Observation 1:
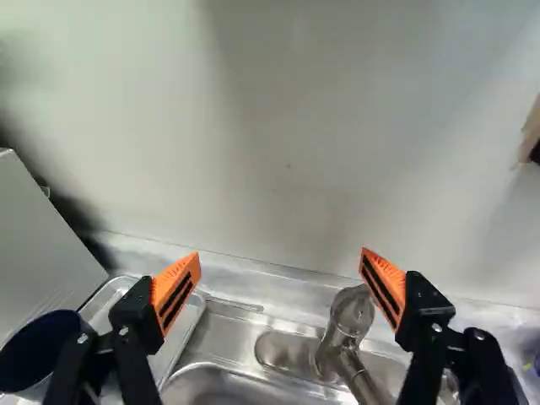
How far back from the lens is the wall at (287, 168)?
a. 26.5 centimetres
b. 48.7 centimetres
a
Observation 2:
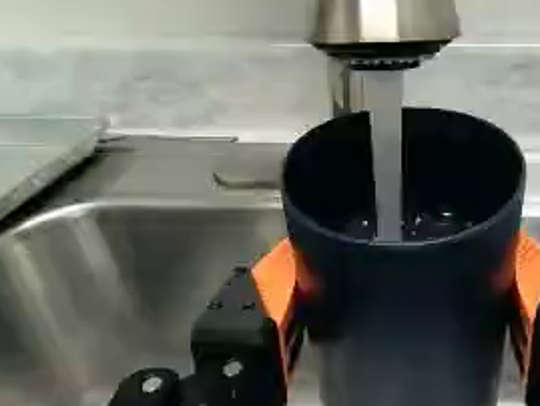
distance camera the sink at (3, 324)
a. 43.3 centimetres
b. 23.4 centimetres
a
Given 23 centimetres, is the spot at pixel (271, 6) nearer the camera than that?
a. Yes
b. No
b
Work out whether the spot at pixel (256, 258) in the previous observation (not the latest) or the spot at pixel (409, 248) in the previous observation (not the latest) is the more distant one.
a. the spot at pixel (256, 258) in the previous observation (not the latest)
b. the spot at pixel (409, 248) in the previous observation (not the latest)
a
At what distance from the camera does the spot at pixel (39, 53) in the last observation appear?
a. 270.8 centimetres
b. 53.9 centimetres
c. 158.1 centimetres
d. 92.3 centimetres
b
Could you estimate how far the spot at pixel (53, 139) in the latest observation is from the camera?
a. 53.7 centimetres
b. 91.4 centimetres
a
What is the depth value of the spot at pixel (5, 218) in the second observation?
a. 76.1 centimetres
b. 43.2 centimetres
b
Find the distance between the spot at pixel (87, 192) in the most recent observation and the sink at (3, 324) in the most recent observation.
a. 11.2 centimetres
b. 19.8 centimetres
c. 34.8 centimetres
a
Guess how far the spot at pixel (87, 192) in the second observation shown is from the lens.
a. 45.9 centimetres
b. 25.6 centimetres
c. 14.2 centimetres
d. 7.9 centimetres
a
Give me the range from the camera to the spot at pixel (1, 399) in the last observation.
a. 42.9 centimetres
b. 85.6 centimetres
a
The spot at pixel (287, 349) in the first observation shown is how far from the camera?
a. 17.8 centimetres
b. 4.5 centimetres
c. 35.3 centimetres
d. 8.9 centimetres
c
